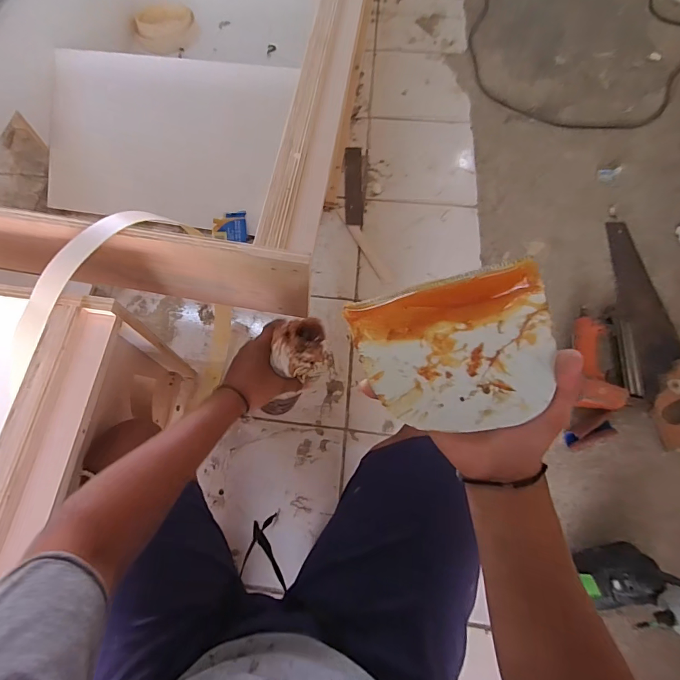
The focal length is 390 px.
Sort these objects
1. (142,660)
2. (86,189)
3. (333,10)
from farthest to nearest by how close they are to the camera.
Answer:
(86,189) > (333,10) > (142,660)

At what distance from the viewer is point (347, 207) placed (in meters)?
1.039

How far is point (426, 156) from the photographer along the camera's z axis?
113.4 centimetres

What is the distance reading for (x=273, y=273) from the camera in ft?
1.848

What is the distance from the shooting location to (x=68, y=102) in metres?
0.945

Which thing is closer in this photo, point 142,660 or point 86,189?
point 142,660

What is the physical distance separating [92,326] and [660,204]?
135.6 cm

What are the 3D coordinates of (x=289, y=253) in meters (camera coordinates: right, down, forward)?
(-0.073, -0.123, 0.535)

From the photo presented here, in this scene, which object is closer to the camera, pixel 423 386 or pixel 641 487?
pixel 423 386

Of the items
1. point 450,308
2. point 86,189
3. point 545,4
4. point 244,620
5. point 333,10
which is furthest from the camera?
point 545,4

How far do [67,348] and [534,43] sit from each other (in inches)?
63.85

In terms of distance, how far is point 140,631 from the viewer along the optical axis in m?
0.431

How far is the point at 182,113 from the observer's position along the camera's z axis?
1.086 meters

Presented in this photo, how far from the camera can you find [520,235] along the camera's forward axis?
107.7 centimetres

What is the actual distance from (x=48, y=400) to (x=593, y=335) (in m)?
1.021

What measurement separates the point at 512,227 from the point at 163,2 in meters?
1.369

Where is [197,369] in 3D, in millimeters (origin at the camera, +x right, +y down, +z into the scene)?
(-333, 65, 881)

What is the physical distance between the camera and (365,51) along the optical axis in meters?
1.245

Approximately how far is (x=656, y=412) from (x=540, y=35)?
1.234 meters

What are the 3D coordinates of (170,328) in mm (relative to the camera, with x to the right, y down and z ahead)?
(-409, -29, 896)

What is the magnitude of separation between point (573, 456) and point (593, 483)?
2.21 inches

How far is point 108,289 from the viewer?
36.31 inches

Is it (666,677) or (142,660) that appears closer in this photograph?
(142,660)
